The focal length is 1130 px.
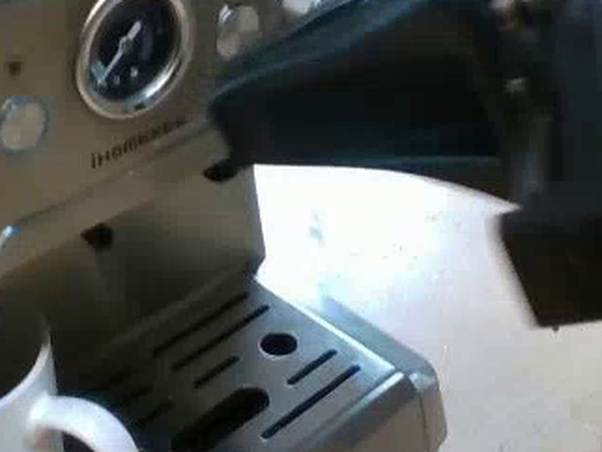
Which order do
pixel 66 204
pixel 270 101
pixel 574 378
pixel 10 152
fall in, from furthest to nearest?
pixel 574 378 > pixel 66 204 > pixel 10 152 > pixel 270 101

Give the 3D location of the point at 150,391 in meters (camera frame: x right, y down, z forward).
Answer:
(-0.072, 0.079, 0.541)

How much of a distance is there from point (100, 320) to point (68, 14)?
25.7 centimetres

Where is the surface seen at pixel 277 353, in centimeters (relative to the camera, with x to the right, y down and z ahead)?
(-1.2, 6.4, 56.9)

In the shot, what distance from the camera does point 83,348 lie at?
1.799ft

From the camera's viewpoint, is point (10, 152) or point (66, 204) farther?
point (66, 204)

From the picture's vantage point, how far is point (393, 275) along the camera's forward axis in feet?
2.314

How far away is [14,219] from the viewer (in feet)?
1.098

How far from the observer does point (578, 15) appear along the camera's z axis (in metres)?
0.190

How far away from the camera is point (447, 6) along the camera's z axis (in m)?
0.212

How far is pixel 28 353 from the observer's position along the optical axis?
16.76 inches

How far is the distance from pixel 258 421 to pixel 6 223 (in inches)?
8.84

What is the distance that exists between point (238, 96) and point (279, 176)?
1.789 feet

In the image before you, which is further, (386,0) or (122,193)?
(122,193)

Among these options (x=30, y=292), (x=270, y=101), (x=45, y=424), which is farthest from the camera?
(x=30, y=292)

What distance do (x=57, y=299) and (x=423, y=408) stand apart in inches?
7.19

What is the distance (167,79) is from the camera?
0.357 meters

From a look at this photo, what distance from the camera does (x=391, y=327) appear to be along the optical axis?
2.188ft

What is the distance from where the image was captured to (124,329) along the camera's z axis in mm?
566

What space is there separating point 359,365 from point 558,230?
395 millimetres

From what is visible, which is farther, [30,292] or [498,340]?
[498,340]

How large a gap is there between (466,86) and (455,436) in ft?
1.345

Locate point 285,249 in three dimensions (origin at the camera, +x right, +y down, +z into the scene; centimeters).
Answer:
(-1.0, 1.5, 72.3)
